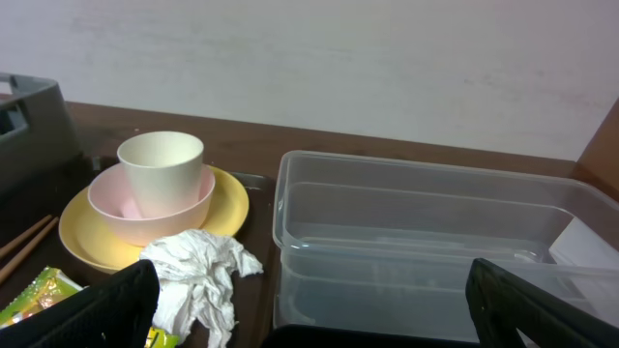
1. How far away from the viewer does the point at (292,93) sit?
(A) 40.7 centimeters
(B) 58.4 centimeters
B
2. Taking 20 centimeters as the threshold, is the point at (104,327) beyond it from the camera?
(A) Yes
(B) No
B
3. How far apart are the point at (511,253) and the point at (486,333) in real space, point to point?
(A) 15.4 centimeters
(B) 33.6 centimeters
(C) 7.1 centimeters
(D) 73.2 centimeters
B
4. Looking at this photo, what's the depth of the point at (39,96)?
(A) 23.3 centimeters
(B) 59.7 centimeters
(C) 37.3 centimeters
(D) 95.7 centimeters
C
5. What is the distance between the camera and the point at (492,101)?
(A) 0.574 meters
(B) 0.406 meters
A
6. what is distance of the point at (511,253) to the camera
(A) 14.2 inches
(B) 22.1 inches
A
